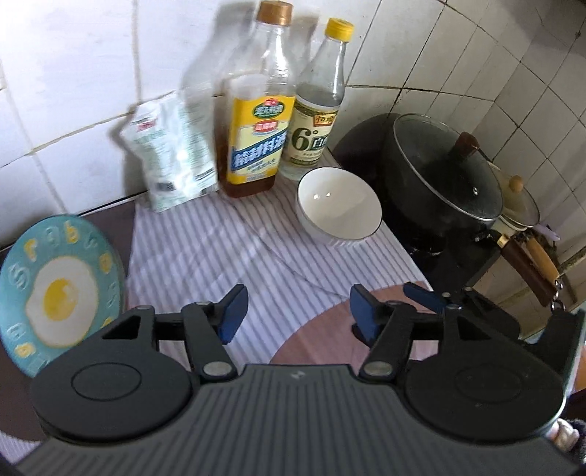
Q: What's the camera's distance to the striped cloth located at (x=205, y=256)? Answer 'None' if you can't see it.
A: About 32.8 centimetres.
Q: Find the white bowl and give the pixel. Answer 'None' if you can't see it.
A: (x=339, y=205)
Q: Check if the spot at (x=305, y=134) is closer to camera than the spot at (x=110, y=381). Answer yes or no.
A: No.
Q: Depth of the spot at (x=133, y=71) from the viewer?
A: About 21.3 centimetres.
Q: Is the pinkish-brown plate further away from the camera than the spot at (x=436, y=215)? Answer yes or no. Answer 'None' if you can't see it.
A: No.
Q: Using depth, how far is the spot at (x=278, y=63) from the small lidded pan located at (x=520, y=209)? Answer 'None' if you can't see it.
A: About 62.1 centimetres.
